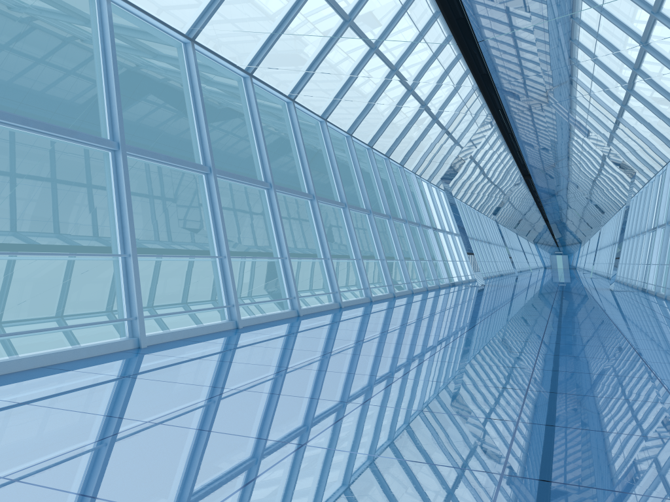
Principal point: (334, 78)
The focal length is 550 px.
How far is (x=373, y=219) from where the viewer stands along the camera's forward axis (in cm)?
1558

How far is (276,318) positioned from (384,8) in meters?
5.39

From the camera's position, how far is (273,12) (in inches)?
285

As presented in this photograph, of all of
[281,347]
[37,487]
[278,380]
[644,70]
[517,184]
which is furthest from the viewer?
[517,184]

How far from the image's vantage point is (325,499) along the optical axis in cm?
226

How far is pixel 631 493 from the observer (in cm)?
237

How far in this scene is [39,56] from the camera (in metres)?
53.8

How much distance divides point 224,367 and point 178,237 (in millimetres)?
39231

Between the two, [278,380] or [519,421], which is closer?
[519,421]

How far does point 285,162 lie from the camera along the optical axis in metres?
37.1

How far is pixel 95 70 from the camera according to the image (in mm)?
52190

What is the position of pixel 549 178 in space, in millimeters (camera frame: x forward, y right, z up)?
(18975, 7362, -3436)

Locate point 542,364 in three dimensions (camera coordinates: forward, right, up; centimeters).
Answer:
(534, 200, -276)

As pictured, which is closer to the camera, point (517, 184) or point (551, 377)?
point (551, 377)

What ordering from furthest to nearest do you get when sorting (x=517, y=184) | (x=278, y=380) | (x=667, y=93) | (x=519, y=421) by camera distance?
(x=517, y=184)
(x=667, y=93)
(x=278, y=380)
(x=519, y=421)

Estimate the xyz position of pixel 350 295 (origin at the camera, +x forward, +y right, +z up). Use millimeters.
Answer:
(28975, 804, -11339)

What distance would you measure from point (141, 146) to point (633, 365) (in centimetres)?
4636

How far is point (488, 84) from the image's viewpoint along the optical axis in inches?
355

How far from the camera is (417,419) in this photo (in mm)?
3425

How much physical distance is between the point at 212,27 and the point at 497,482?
707 centimetres

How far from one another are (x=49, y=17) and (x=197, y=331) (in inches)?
2181

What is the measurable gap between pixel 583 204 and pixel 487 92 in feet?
79.4
